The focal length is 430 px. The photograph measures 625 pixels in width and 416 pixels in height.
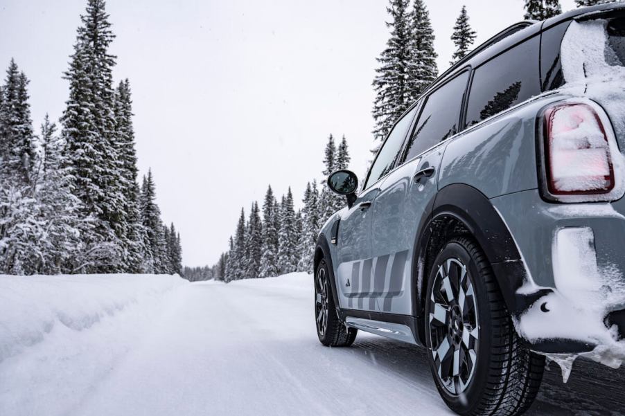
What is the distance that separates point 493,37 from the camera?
273 cm

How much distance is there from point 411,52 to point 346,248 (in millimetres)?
23146

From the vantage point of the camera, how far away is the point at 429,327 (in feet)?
7.76

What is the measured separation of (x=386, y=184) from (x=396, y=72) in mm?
22871

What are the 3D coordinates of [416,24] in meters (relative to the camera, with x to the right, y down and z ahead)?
(6.15, -10.90, 25.28)

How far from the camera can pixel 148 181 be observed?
54.5m

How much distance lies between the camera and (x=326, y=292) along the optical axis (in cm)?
459

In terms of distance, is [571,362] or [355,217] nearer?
[571,362]

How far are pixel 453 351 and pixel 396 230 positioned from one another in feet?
3.07

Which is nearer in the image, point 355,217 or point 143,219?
point 355,217

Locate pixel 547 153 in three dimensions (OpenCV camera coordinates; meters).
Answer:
(0.91, -0.21, 1.66)

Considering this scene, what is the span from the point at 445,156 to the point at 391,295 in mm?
1042

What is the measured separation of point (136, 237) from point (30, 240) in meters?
24.3

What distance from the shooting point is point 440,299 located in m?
2.29

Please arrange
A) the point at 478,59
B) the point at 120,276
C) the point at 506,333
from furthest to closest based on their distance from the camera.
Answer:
1. the point at 120,276
2. the point at 478,59
3. the point at 506,333

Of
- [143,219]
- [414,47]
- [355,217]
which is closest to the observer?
[355,217]

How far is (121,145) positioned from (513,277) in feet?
116

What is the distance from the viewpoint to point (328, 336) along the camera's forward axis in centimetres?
440

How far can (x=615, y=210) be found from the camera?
4.92 feet

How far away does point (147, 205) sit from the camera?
175 ft

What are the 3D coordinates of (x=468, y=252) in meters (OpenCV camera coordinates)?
(0.73, 0.21, 2.01)

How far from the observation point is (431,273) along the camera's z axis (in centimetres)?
237

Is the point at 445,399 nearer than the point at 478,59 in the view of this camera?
Yes
